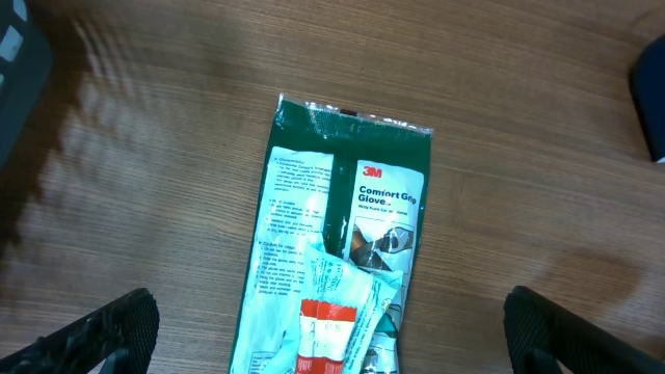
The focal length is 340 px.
1. Robot, is the glove packet at 343,239 under 3 in from your finger tips?
A: No
B: Yes
A
